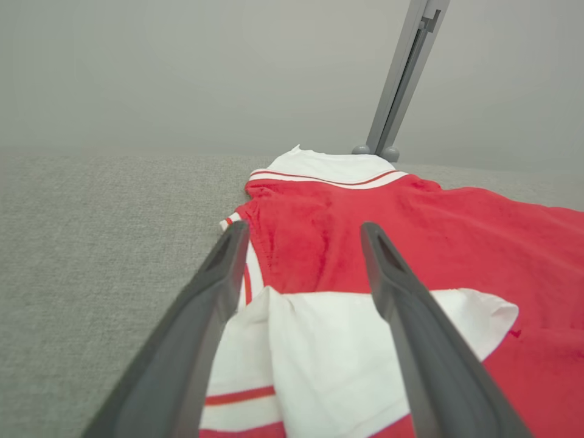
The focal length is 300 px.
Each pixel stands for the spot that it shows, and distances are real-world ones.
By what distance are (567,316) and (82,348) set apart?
0.927 feet

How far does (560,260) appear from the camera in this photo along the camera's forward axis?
0.697ft

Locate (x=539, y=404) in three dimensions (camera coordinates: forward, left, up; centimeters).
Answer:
(13.9, -12.6, -9.5)

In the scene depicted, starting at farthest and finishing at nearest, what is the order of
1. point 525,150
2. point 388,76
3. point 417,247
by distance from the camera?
point 525,150 > point 388,76 > point 417,247

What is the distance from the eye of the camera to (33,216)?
0.714 feet

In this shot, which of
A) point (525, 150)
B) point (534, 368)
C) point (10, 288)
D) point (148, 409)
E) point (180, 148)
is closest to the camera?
point (148, 409)

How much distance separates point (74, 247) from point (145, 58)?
43.1cm

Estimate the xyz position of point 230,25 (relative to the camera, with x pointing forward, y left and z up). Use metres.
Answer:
(0.474, 0.099, 0.313)

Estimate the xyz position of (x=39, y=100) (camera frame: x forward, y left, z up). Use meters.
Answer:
(0.536, 0.449, 0.212)

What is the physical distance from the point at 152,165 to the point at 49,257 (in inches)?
4.85

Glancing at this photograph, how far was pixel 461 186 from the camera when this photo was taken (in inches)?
12.64

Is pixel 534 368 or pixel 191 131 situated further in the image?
pixel 191 131

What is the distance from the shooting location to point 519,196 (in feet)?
1.028

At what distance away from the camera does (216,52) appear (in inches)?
19.68

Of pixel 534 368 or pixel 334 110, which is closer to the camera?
pixel 534 368

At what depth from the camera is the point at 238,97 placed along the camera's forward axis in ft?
1.810

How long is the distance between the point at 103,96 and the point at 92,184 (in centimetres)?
38.3

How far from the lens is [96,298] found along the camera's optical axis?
0.172 metres

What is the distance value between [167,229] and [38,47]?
506 millimetres

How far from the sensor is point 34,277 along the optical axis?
0.179 metres

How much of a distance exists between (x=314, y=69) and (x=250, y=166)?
12.74 inches

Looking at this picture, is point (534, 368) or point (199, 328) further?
point (534, 368)

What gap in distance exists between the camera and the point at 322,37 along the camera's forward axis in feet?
1.612
